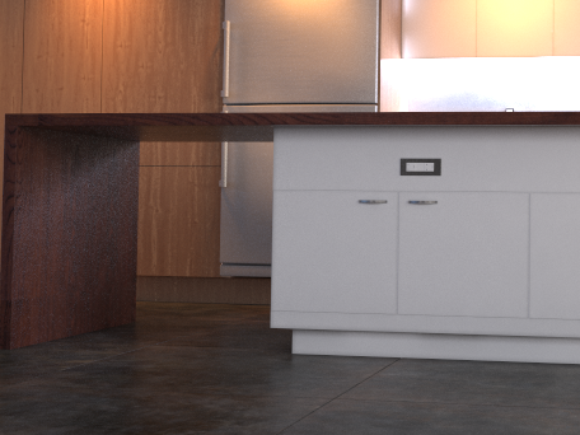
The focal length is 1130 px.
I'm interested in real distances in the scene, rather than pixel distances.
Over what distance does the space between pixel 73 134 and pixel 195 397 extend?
200cm

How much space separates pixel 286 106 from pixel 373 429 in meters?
3.86

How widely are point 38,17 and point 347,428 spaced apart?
16.0ft

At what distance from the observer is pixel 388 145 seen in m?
4.43

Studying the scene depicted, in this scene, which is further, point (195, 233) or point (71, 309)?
point (195, 233)

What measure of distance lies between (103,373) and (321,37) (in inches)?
122

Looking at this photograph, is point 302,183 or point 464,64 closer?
point 302,183

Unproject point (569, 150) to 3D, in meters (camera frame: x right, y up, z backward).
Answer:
(1.06, 0.25, -4.21)

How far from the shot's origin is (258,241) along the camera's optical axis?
22.2ft

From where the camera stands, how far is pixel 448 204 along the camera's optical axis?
171 inches

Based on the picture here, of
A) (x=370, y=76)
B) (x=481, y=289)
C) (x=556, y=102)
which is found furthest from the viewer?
(x=556, y=102)

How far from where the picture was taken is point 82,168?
5.31m

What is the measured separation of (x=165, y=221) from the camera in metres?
7.02

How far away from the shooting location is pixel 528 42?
6864 millimetres

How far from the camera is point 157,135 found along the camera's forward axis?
5.28 meters

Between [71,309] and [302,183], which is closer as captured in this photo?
[302,183]

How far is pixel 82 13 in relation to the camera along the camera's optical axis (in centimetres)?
718

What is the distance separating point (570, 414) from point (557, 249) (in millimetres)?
1103

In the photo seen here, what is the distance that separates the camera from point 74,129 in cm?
493

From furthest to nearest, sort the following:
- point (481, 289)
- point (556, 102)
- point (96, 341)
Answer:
1. point (556, 102)
2. point (96, 341)
3. point (481, 289)

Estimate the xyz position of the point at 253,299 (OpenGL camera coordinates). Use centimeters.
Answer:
(-21, -49, -691)

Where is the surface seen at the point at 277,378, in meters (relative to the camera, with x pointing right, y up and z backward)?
(-0.04, -0.55, -3.97)

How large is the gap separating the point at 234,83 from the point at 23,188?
2.23 metres
